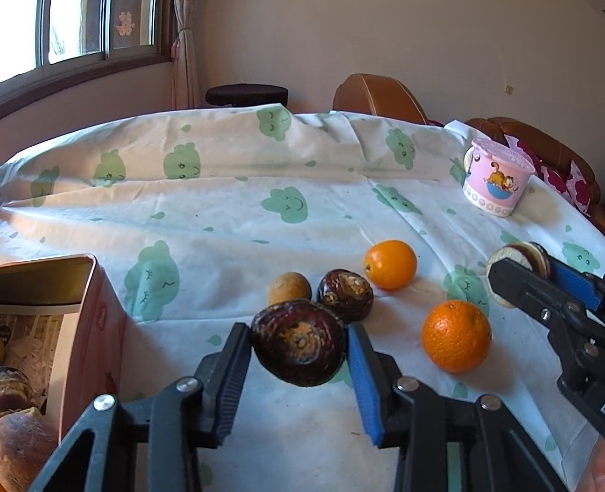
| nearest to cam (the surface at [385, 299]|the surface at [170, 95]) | The surface at [385, 299] |
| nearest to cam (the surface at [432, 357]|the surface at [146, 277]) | The surface at [432, 357] |
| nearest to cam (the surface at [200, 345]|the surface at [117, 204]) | The surface at [200, 345] |
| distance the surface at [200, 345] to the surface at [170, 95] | 2.29 metres |
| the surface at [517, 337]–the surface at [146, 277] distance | 0.29 metres |
